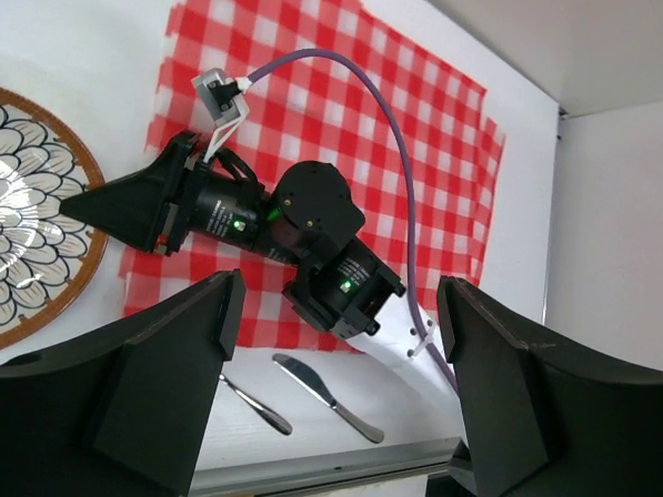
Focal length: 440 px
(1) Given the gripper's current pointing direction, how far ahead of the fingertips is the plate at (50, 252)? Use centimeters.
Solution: Roughly 13.2 cm.
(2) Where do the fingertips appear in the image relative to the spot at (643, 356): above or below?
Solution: In the image, the fingertips are above the spot at (643, 356).
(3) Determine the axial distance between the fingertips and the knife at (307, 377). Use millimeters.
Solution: Roughly 126 mm.
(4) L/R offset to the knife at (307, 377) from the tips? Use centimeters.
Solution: About 5.6 cm left, I think.
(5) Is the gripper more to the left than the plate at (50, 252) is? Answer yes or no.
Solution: no
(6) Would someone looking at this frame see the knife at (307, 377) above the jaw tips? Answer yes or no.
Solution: No.
